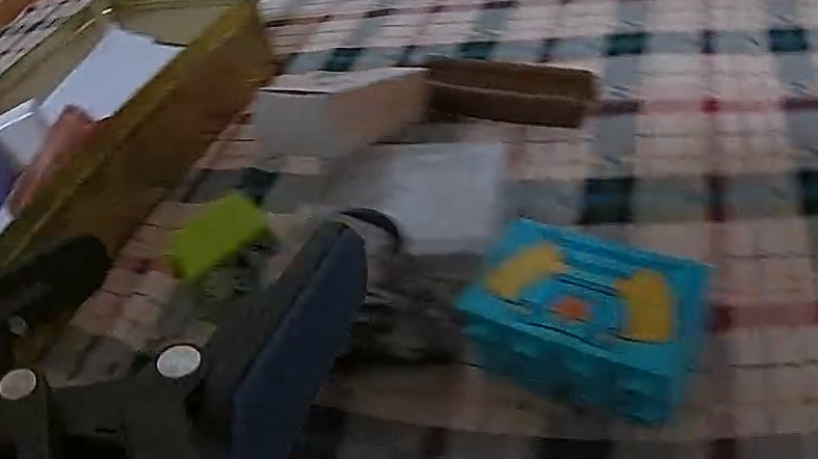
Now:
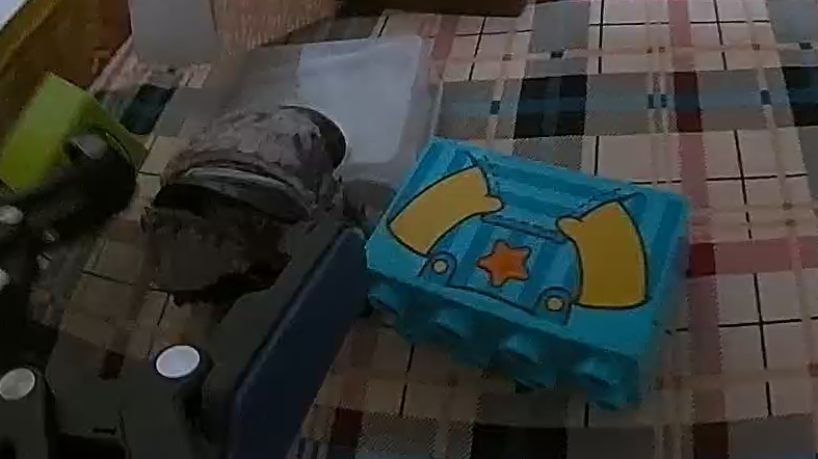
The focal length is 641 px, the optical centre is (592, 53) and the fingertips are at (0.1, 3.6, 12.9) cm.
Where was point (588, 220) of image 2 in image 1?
[635, 280]
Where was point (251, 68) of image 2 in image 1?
[351, 161]
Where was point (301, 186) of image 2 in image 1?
[404, 258]
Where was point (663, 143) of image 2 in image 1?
[696, 230]
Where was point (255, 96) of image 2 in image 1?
[357, 185]
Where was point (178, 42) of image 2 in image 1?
[297, 140]
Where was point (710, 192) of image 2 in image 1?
[731, 267]
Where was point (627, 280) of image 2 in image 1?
[663, 324]
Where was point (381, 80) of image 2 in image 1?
[469, 177]
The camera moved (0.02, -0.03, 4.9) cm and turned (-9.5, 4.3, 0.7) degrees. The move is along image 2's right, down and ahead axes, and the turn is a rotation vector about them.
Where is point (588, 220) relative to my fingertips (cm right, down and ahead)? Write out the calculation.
Match in image 1: (635, 280)
Lens distortion: too large to triangulate
Estimated depth ≈ 12.8 cm
Right of the camera = (x - centre x) × depth / focal length = (588 - 592) × 12.8 / 641 = -0.1 cm
Down from the camera = (y - centre y) × depth / focal length = (220 - 53) × 12.8 / 641 = 3.3 cm
From the fingertips = (right, down, depth) - fingertips = (-0.1, 3.3, 12.8) - (0.1, 3.6, 12.9) = (-0.2, -0.3, -0.1) cm
Would the fingertips close on that exact spot? yes
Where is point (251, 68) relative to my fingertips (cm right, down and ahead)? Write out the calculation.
Match in image 1: (351, 161)
Lens distortion: too large to triangulate
Estimated depth ≈ 19.2 cm
Right of the camera ≈ -11.4 cm
Down from the camera ≈ 0.5 cm
From the fingertips = (right, down, depth) - fingertips = (-11.4, 0.5, 19.2) - (0.1, 3.6, 12.9) = (-11.5, -3.1, 6.3) cm
Would the fingertips close on that exact spot? no
